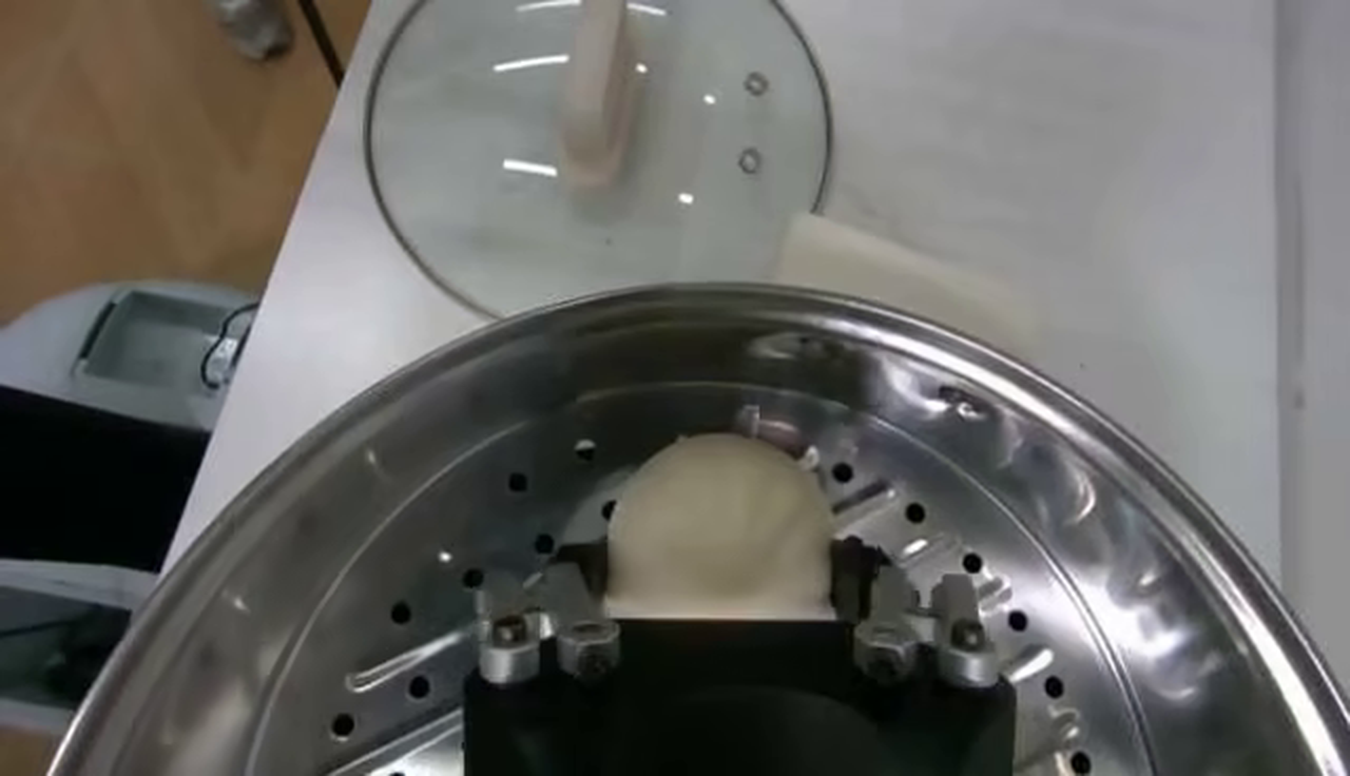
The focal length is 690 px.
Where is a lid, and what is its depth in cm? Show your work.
Position in the image: (528, 239)
Endpoints: (368, 157), (827, 157)
Apparent span = 827 - 368 = 459 px
Real span ≈ 28.2 cm
Distance = focal length × real span / apparent span = 690 × 28.2 / 459 = 42.4 cm
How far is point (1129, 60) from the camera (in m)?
0.46
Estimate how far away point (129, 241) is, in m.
1.25
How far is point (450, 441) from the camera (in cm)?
24.1
